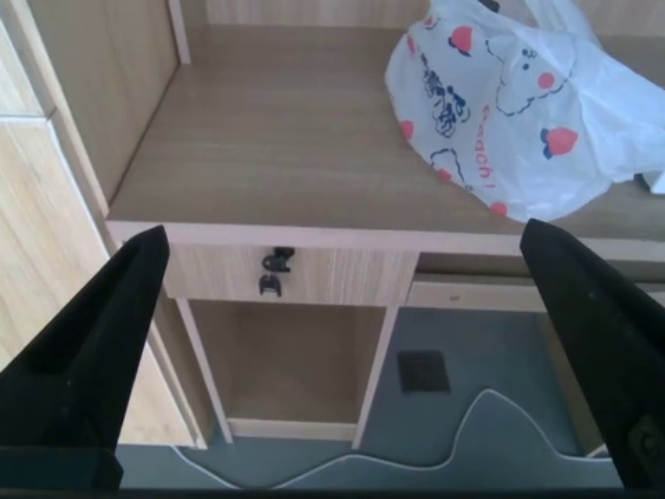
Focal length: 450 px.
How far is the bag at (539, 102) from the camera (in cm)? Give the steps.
Actual size ≈ 16.1 cm
Edges: (467, 190), (594, 37)
Size in the image = sqrt((594 - 467)^2 + (190 - 37)^2) = 199 px
Distance = focal length * actual size / size in the image = 450 * 16.1 / 199 = 36.4 cm
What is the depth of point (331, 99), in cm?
60.1
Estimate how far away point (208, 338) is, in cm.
72.4
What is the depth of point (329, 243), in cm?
46.3
